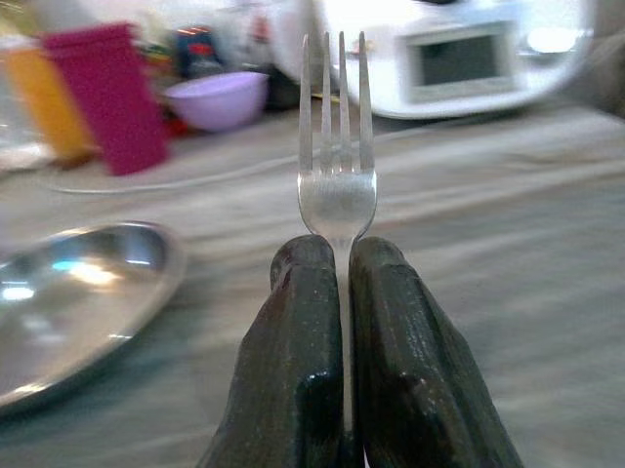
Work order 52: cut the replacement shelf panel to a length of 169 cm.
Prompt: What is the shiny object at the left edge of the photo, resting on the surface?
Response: It is a round, shallow metal dish.

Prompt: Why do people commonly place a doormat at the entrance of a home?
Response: People place a doormat at the entrance so that dirt and moisture can be wiped from shoes before entering.

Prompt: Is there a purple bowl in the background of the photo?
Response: Yes, there is.

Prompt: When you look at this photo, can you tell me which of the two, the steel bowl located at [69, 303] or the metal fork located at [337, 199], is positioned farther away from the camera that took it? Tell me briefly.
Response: Farther: the steel bowl

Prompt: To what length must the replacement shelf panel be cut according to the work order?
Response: 169 cm

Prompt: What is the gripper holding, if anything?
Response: The gripper is holding a metal fork.

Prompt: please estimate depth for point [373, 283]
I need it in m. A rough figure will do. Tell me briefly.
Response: About 0.07 metres from the camera.

